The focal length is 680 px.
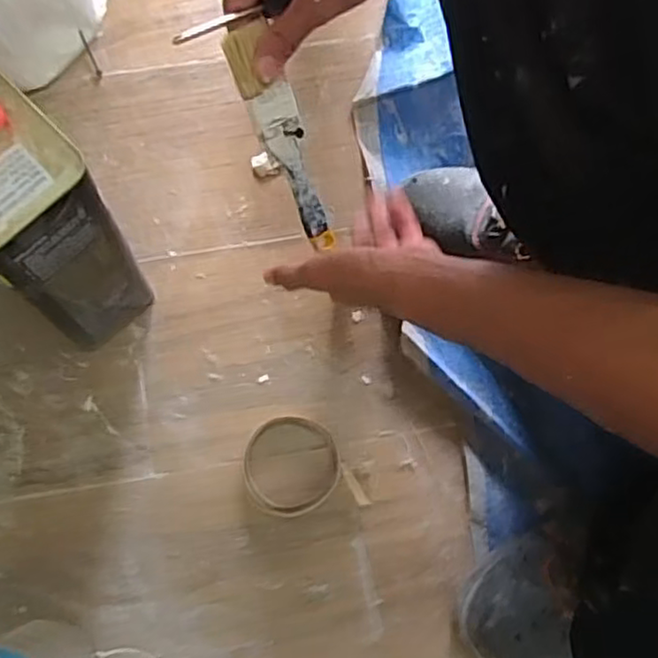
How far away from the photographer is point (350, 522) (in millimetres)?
585

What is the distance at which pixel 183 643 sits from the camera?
21.62 inches

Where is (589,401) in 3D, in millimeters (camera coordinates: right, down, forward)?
(129, 37, 344)

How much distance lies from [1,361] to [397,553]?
1.294ft

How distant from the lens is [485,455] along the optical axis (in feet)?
2.00

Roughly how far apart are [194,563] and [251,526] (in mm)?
58

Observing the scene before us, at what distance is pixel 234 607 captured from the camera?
0.56 meters

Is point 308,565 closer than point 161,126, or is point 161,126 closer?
point 308,565

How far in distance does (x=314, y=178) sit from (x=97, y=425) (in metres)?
0.31

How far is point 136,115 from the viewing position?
0.67 m

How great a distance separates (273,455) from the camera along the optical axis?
594 millimetres

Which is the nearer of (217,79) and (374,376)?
(374,376)

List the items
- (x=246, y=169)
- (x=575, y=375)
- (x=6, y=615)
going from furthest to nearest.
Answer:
1. (x=246, y=169)
2. (x=6, y=615)
3. (x=575, y=375)

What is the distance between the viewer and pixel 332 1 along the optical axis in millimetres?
447

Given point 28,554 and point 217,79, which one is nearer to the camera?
point 28,554

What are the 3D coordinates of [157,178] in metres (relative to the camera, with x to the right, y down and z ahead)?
(-0.165, -0.145, 0.652)

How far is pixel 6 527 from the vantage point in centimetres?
56.4

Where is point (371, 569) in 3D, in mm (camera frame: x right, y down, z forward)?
(37, 206, 576)

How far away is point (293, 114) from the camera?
0.50 m

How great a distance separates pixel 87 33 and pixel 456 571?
2.048 ft

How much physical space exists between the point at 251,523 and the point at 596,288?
34.9 cm

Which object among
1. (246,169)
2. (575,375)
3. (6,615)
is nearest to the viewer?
(575,375)

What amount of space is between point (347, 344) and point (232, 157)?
21.6cm
